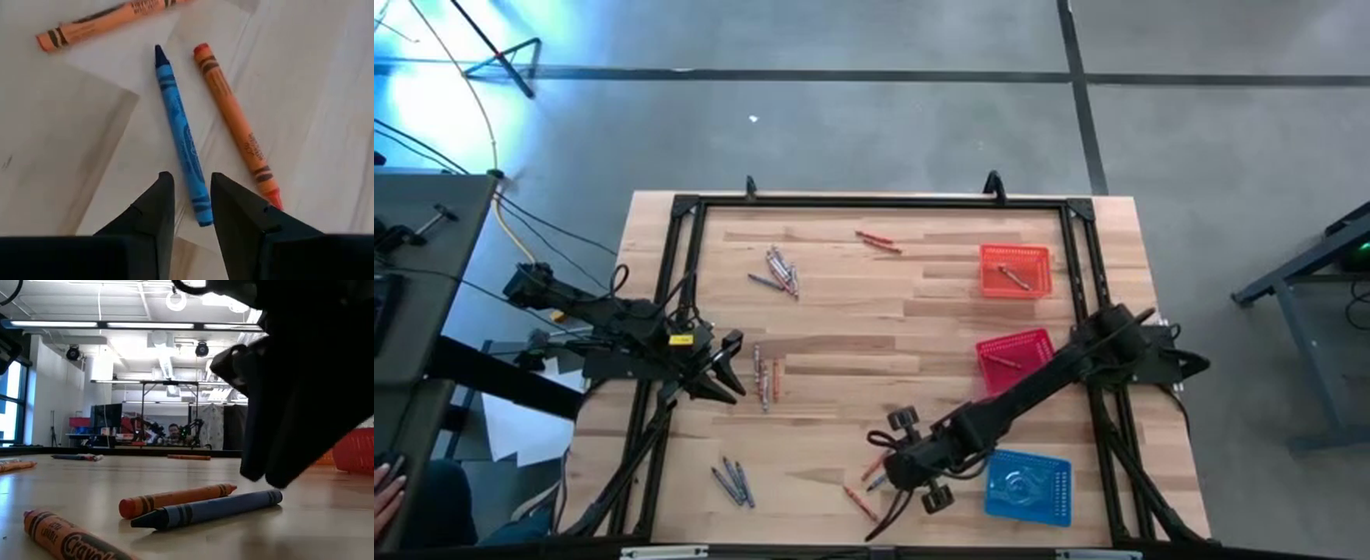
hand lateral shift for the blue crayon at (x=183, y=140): Left 0.5cm.
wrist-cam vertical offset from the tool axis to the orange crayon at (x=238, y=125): Up 1.9cm.
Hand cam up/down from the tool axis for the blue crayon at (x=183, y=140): Up.
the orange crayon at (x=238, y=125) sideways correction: Right 2.2cm.
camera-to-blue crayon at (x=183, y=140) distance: 12.1cm.
